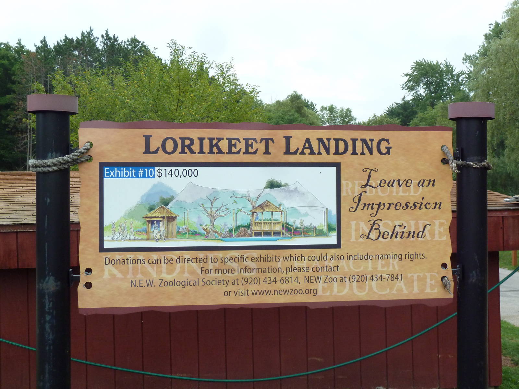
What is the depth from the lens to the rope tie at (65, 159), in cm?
248.0
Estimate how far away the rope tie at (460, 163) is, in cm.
271.0
